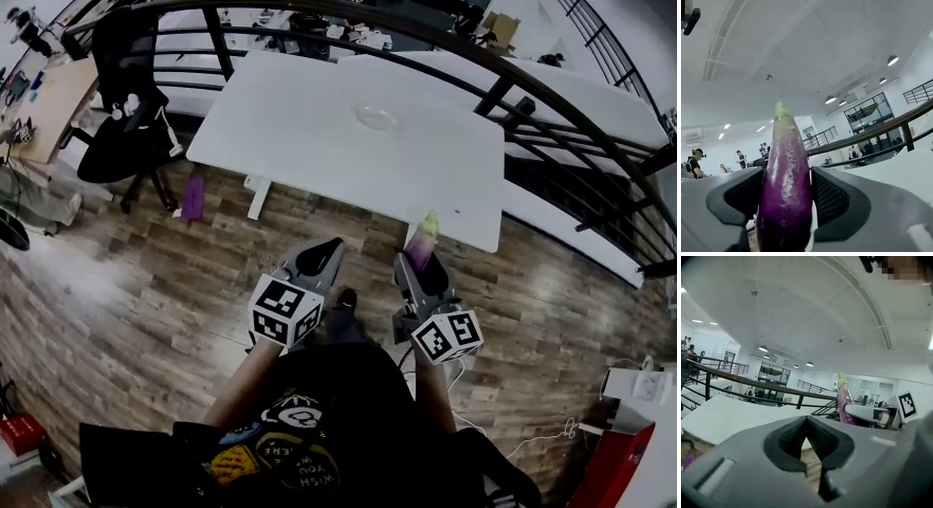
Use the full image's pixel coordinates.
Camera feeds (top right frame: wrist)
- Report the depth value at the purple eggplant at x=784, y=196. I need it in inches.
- 2.7 inches.
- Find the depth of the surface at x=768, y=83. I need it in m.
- 3.234 meters.
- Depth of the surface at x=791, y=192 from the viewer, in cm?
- 7.1 centimeters.
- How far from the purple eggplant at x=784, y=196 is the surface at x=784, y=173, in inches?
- 0.7 inches.
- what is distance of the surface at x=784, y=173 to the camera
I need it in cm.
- 7.7 centimeters.
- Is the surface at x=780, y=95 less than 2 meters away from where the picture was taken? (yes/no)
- No.
